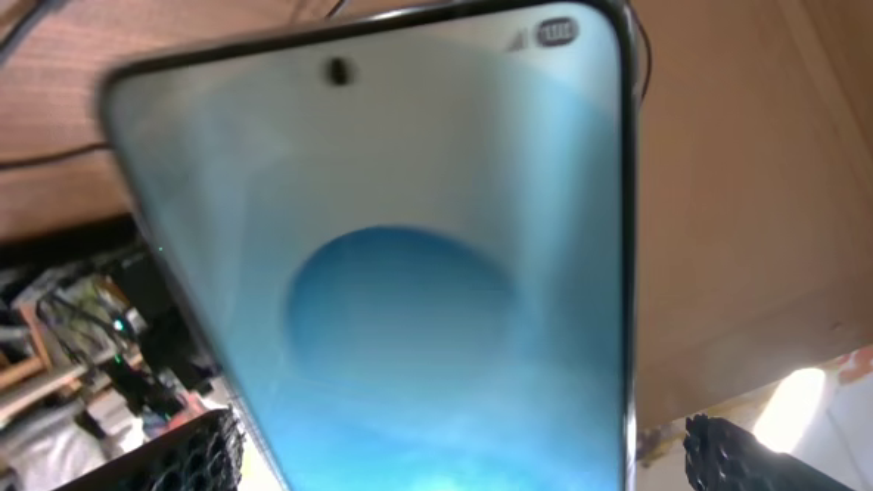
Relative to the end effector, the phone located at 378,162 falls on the left.
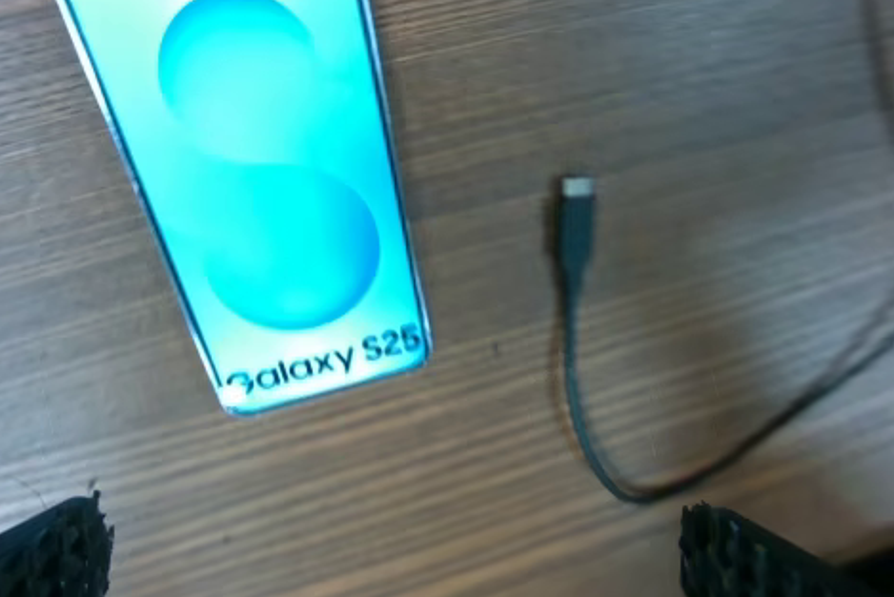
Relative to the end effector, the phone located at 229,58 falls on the left.
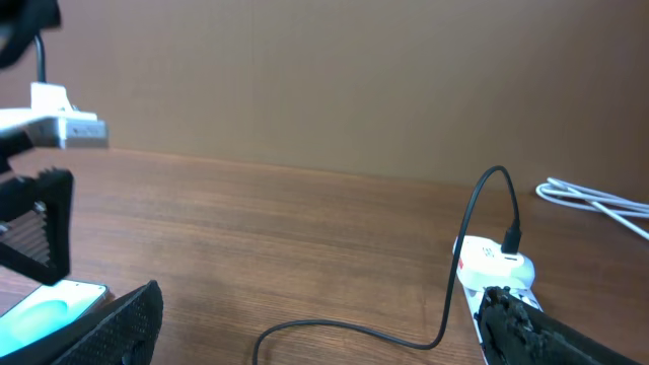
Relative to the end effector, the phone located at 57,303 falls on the left.
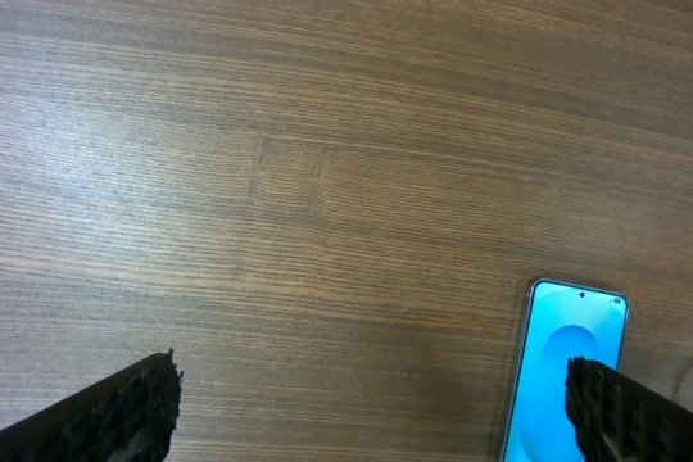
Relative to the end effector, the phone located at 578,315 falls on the right.
